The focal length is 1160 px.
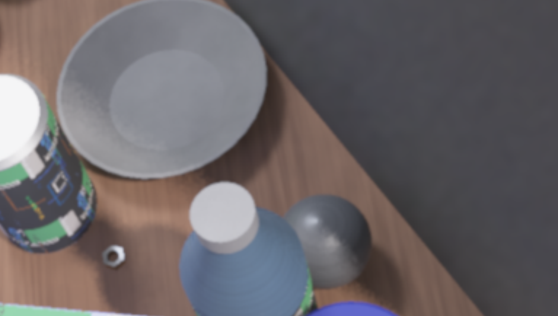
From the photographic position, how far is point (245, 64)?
0.781 metres

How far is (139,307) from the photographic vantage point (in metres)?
0.724

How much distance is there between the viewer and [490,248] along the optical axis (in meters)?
0.608

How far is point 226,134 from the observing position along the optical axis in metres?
0.756

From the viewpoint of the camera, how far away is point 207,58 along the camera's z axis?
31.54 inches

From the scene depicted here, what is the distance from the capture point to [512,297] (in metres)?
0.625
